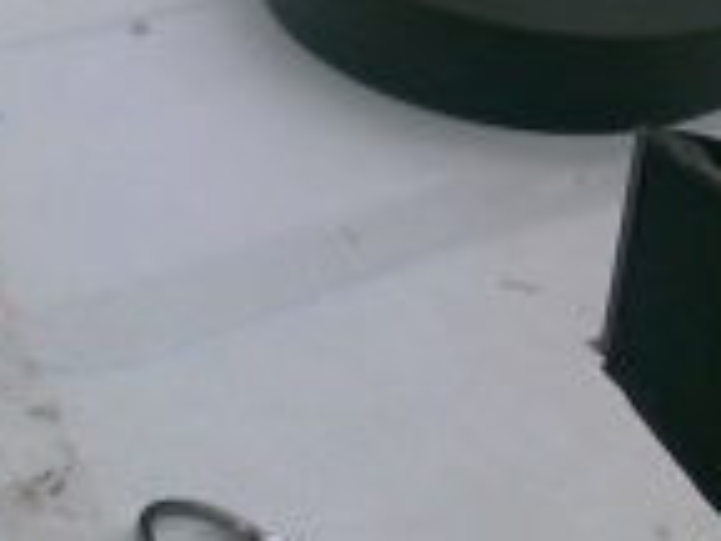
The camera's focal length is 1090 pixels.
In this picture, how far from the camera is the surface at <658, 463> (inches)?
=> 8.6 in
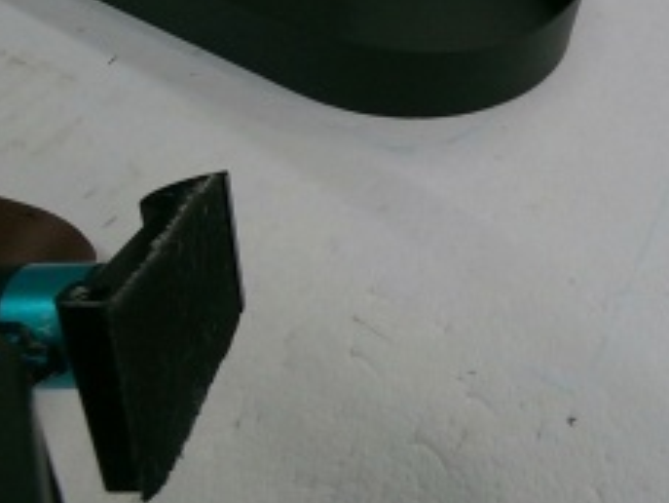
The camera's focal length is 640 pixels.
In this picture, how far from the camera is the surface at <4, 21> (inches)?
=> 10.7 in
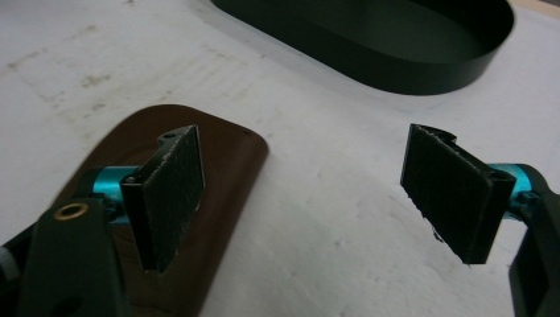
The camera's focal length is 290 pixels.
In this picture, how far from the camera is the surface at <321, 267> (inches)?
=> 5.6 in
